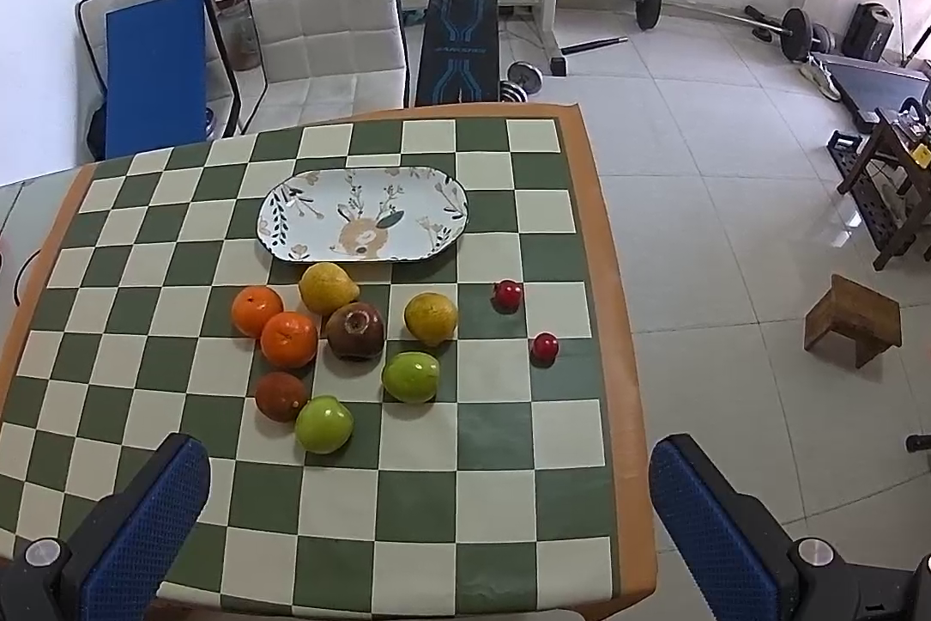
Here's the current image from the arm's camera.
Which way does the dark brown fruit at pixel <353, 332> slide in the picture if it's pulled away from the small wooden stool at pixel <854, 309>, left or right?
left
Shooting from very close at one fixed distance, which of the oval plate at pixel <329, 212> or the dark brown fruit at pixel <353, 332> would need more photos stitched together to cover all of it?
the oval plate
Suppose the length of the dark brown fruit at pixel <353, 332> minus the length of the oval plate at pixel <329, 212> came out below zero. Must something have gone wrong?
no
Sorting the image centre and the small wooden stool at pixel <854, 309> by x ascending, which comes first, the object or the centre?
the centre
